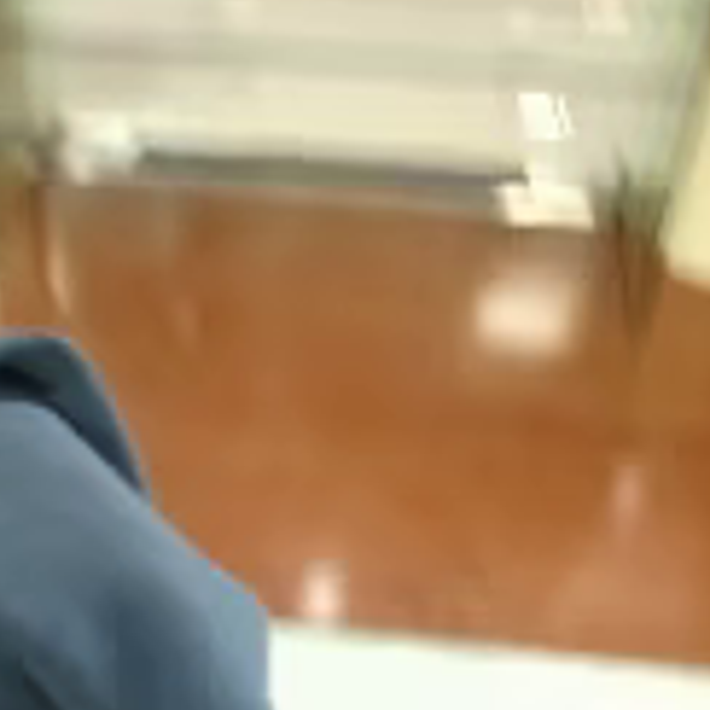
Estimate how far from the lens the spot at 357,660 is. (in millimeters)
897 mm.
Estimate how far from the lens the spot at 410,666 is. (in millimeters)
895 mm.
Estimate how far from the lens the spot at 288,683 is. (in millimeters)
873 mm.
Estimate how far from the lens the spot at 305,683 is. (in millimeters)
874 mm.
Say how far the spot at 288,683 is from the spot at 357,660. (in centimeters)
5.4 cm.
